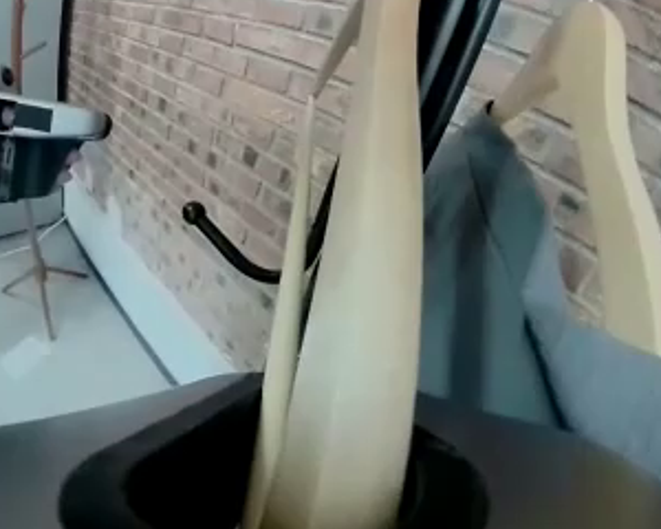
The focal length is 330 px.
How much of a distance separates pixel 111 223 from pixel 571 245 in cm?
150.5

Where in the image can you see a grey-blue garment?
(518, 289)

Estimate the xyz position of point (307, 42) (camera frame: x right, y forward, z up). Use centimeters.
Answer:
(-3.2, 48.8, 37.6)

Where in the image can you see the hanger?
(362,289)

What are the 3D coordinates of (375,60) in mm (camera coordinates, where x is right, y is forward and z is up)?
(15, 86, 59)

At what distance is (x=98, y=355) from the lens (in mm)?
1160

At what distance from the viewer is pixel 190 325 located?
1.040 meters

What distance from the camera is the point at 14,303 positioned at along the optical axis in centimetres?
111.9

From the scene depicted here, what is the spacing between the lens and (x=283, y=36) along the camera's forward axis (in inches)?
20.01

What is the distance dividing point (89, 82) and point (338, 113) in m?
1.220

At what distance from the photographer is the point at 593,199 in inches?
4.36

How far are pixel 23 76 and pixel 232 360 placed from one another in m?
1.529

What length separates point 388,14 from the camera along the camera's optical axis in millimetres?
89

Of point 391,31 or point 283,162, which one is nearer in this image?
point 391,31

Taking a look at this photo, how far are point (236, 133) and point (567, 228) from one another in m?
0.619

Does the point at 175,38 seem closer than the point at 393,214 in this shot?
No

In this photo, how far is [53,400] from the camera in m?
0.985

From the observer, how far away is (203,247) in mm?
864

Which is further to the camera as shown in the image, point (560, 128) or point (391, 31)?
point (560, 128)
